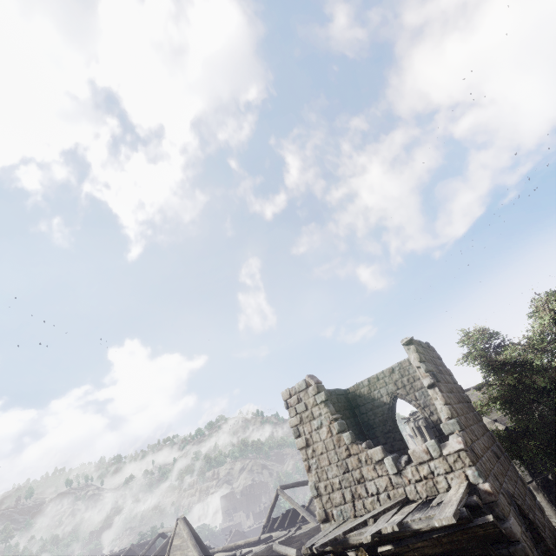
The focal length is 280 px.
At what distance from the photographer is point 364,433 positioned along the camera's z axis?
1546cm

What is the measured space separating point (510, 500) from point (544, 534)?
5.83 ft

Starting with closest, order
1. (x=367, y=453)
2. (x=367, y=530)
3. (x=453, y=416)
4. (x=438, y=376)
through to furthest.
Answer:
(x=367, y=530)
(x=453, y=416)
(x=367, y=453)
(x=438, y=376)

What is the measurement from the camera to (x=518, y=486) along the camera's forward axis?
10141 millimetres

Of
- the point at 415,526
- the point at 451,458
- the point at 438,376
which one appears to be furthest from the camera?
the point at 438,376

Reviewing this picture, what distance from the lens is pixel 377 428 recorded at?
49.6 feet

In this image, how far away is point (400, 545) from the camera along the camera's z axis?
23.3ft

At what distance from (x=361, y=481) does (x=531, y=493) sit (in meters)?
7.15

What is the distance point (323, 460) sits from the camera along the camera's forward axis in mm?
10961

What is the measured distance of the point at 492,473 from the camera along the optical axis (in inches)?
348

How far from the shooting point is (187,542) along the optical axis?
18859mm

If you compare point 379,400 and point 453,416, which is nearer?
point 453,416

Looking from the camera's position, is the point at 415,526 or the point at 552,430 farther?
the point at 552,430

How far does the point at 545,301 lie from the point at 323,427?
12460mm

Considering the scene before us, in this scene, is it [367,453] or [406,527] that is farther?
[367,453]

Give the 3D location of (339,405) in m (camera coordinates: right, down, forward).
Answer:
(3.37, 7.01, 15.31)

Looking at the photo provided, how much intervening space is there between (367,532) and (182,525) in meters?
19.2

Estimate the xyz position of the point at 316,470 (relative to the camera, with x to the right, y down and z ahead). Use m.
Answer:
(1.53, 7.64, 11.03)

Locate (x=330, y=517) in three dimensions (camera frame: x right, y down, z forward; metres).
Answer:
(1.93, 8.78, 10.20)

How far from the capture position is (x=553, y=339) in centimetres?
1413

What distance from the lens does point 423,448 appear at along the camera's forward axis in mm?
8938

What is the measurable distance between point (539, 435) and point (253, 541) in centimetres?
2333

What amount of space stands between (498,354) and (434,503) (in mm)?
11175
